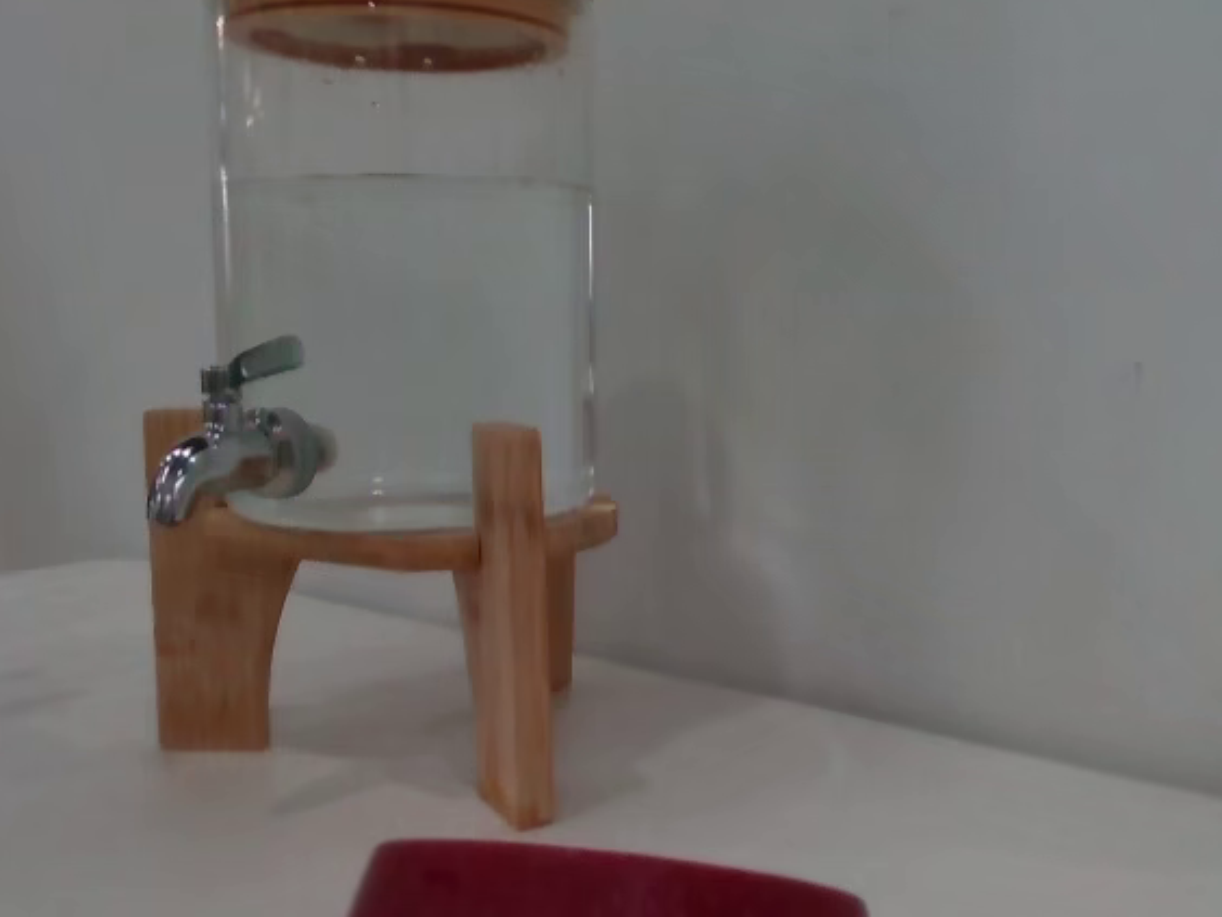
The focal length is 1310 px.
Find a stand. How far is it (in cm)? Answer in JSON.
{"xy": [219, 569], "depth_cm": 54.3}
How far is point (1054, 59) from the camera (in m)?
0.524
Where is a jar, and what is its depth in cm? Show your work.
Location: (404, 48)
Endpoints: (215, 204), (590, 204)
Size in the image = 590 − 215 = 375 px
Actual size ≈ 14.2 cm
Depth = focal length × actual size / size in the image = 1310 × 14.2 / 375 = 49.6 cm
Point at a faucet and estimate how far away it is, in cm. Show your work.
Location: (269, 451)
Endpoints: (205, 370), (243, 489)
Size in the image = √((243 − 205)² + (489 − 370)²) = 125 px
Actual size ≈ 4.4 cm
Depth = focal length × actual size / size in the image = 1310 × 4.4 / 125 = 46.1 cm
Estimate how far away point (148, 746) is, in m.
0.555
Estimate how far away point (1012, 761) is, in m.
0.553
